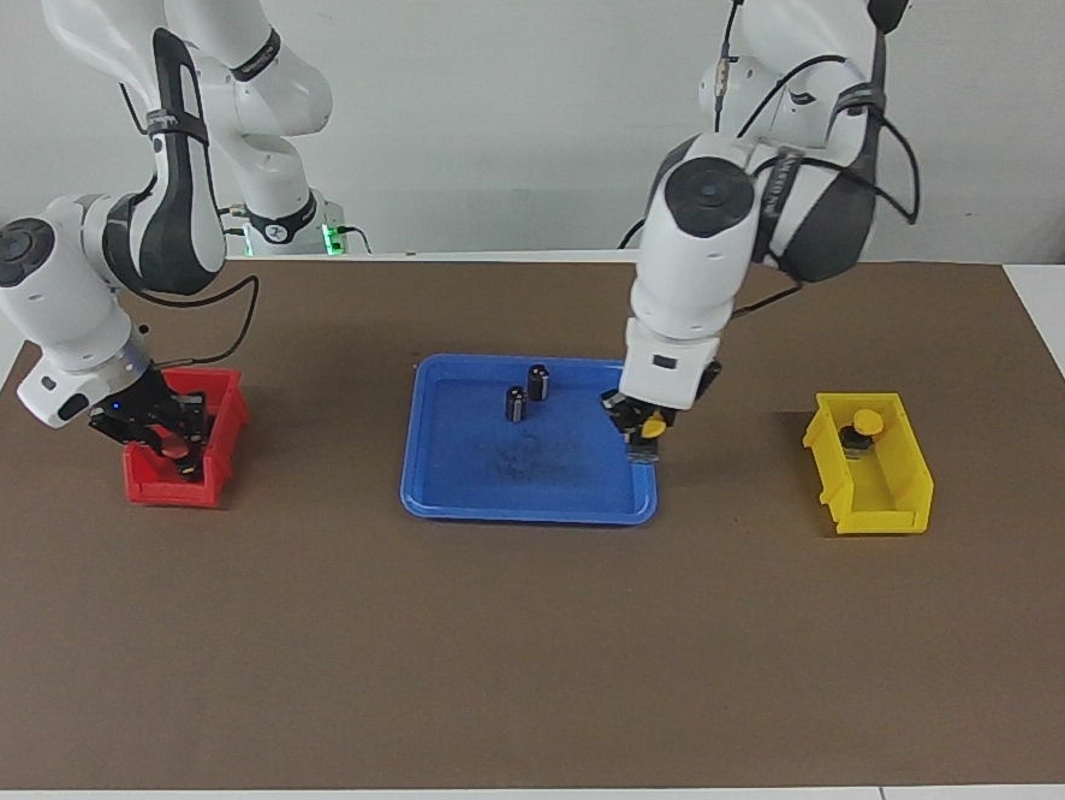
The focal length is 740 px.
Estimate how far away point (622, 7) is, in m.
1.528
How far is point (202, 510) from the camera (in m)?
0.962
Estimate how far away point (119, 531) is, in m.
0.948
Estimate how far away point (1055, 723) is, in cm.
83.4
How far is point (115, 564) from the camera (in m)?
0.922
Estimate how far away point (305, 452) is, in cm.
102.0
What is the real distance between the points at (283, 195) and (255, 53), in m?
0.250
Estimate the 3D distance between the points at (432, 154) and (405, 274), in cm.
70.6
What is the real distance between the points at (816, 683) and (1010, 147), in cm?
164.8
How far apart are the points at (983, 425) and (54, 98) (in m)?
1.919
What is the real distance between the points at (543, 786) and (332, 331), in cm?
70.6
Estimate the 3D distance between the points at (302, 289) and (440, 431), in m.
0.365
